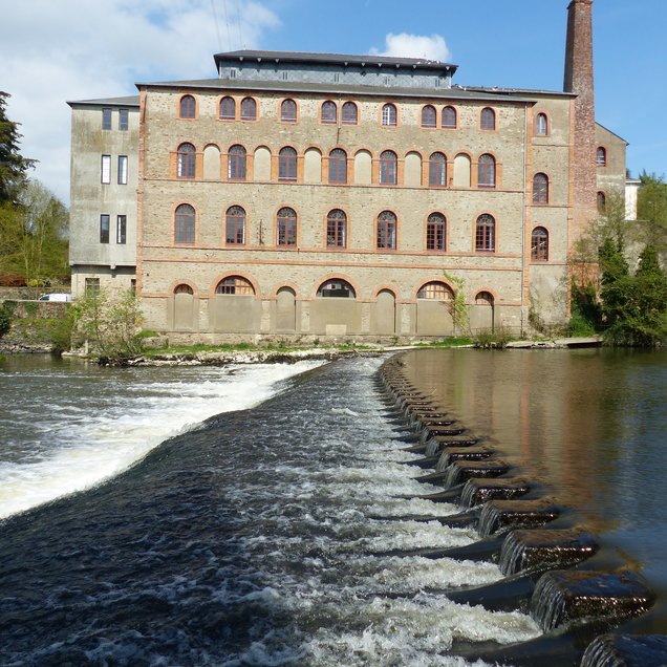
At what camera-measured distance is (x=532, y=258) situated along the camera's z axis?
111ft

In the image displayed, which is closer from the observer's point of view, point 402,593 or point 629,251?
point 402,593

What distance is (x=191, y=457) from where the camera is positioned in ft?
26.8

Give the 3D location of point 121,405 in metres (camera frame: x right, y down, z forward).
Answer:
(-4.97, 1.68, 14.62)

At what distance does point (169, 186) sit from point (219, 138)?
344 centimetres

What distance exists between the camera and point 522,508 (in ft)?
17.4

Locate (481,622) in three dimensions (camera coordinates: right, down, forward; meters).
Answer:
(0.89, 1.73, 3.73)

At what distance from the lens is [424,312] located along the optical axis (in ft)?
105

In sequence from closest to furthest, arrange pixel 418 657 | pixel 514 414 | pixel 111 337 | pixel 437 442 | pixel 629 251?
1. pixel 418 657
2. pixel 437 442
3. pixel 514 414
4. pixel 111 337
5. pixel 629 251

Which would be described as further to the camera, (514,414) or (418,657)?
(514,414)

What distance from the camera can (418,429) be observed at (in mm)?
9391

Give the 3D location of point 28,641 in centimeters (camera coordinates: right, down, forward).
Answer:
(-184, 185, 376)

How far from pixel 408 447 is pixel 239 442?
240 centimetres

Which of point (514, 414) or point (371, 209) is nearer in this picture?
point (514, 414)

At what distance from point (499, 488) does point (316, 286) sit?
26006 millimetres

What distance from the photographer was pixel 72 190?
33688 mm

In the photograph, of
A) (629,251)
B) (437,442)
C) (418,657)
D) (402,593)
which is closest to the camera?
(418,657)

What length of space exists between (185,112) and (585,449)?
2818 cm

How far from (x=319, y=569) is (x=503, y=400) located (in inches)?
354

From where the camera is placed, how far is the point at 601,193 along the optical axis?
4050 cm

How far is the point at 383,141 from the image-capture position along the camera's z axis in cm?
3173

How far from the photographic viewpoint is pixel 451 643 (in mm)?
3557

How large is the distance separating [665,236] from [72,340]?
1273 inches
